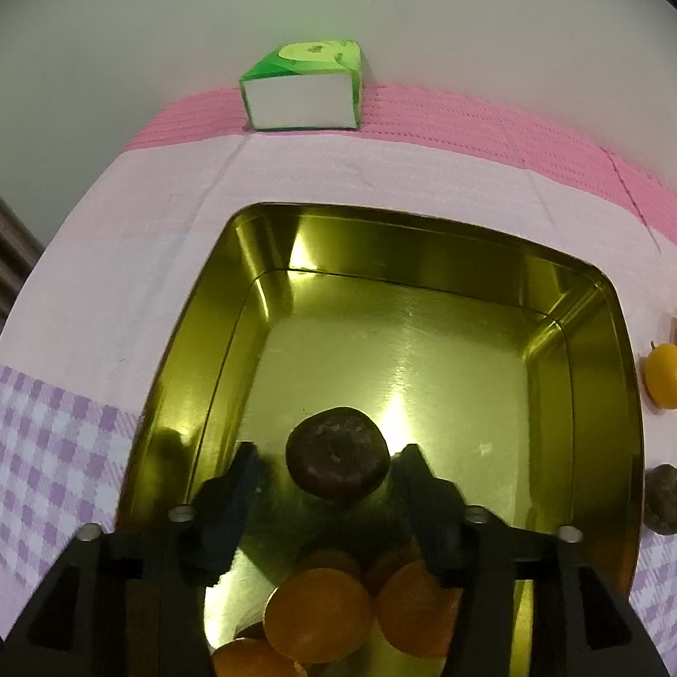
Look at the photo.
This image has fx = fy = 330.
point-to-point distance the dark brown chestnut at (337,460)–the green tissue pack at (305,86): 0.269 m
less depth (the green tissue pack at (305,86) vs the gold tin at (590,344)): The gold tin
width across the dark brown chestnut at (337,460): 0.035 m
